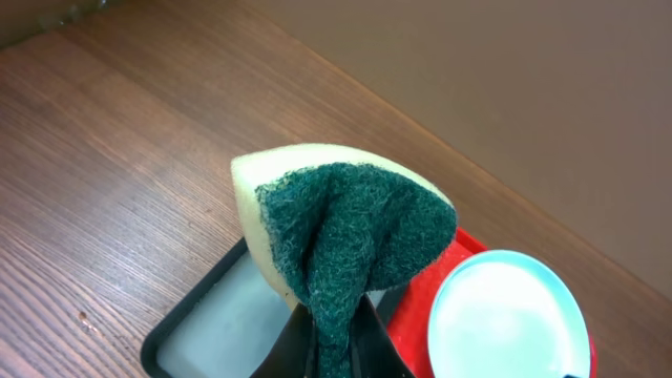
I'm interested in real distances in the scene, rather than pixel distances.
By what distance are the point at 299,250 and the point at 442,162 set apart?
554 mm

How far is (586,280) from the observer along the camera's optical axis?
56.7 cm

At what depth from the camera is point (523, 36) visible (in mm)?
445

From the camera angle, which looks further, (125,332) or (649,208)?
(649,208)

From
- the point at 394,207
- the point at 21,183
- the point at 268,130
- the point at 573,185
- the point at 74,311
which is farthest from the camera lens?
the point at 573,185

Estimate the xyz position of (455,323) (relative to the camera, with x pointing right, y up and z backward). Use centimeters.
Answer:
(12.8, -14.5, -36.6)

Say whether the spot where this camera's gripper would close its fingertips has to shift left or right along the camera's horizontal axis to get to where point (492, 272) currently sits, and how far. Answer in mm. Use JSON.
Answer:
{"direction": "right", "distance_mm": 180}

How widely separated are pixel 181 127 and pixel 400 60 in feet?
1.167

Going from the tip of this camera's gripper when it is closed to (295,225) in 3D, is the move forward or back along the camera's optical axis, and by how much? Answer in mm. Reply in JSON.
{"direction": "back", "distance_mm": 19}

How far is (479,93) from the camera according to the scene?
531mm

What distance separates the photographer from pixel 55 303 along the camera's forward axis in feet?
1.069

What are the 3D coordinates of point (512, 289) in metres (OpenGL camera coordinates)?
(0.203, -0.115, -0.389)

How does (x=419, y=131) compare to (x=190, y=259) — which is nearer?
(x=190, y=259)

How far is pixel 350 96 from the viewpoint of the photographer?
0.603m

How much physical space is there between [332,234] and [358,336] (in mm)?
22

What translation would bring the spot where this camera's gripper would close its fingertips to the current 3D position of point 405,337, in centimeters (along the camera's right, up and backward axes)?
(8.7, -14.8, -32.2)

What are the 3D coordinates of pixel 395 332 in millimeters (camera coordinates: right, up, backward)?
(72, -175, -417)

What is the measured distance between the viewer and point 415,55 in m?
0.541

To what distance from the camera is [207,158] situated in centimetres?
45.3

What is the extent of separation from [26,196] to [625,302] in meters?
0.868

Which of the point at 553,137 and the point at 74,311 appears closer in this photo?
the point at 74,311

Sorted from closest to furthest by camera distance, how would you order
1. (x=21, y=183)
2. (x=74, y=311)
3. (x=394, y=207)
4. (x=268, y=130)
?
1. (x=394, y=207)
2. (x=74, y=311)
3. (x=21, y=183)
4. (x=268, y=130)

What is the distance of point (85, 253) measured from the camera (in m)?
0.354

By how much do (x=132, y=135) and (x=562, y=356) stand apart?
1.875 ft

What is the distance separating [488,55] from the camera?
19.04 inches

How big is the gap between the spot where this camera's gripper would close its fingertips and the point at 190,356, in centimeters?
31.4

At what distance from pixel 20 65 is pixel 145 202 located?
0.254m
